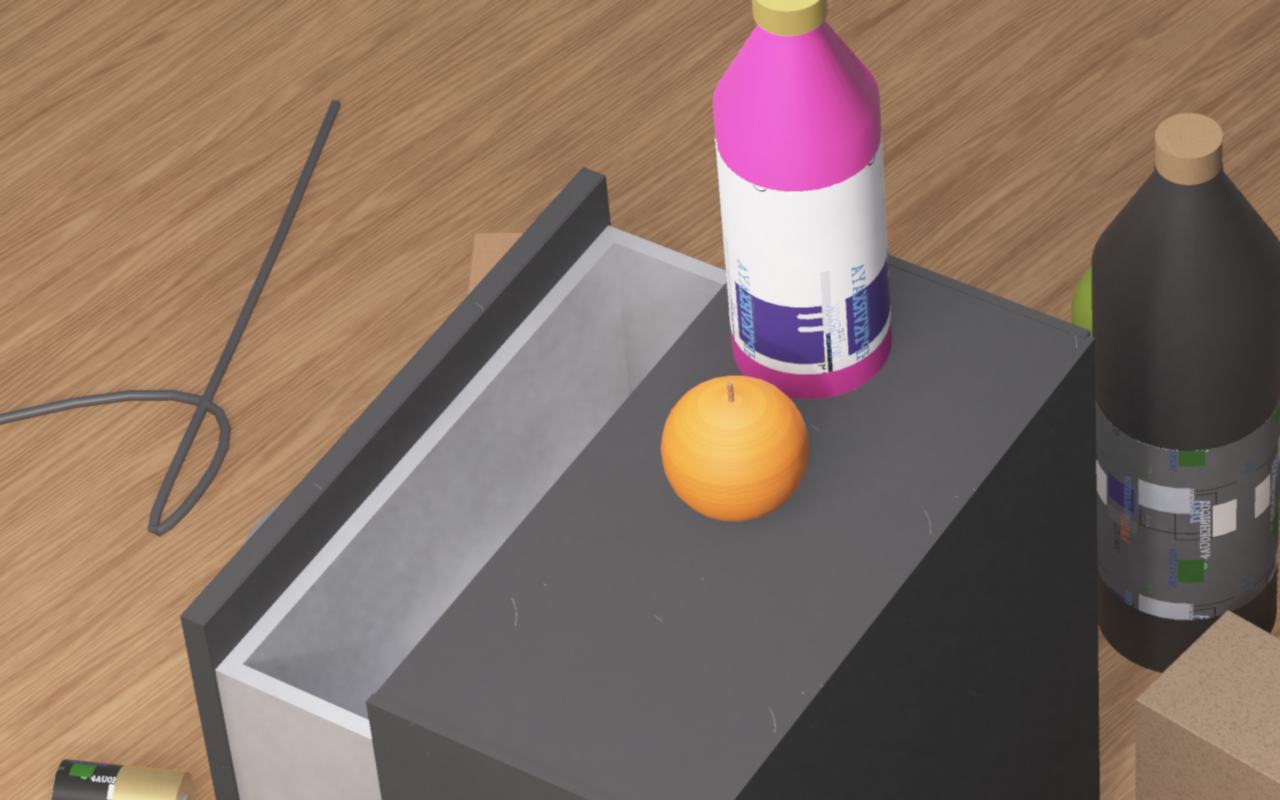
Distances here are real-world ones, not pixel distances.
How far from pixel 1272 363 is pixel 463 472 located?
388 millimetres

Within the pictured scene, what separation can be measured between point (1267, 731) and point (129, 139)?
2.558 ft

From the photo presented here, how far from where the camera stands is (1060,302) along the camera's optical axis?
2.705 m

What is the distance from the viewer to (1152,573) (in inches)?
97.39

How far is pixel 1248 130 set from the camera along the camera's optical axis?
109.72 inches

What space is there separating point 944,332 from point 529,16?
722mm

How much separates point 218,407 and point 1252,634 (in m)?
0.570

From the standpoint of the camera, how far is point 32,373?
2.721 meters

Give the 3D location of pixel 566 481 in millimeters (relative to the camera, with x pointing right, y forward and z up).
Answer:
(-31, 2175, -34)

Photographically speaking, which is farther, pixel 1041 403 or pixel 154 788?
pixel 154 788

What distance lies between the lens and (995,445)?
7.127ft

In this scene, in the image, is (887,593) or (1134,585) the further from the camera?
(1134,585)

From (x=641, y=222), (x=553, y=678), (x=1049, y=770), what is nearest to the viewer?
(x=553, y=678)

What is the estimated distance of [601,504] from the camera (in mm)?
2164

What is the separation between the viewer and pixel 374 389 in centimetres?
269.5

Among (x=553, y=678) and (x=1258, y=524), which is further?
(x=1258, y=524)

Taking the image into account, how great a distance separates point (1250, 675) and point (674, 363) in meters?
0.361

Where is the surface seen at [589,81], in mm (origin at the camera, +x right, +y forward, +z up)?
(-27, 2851, 173)

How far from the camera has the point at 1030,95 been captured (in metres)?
2.819

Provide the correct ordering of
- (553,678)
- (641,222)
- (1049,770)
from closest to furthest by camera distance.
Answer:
(553,678), (1049,770), (641,222)

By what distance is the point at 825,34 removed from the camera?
6.871ft

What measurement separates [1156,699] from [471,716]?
0.444 metres

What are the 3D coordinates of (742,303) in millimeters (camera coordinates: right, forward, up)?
(43, 2178, 40)
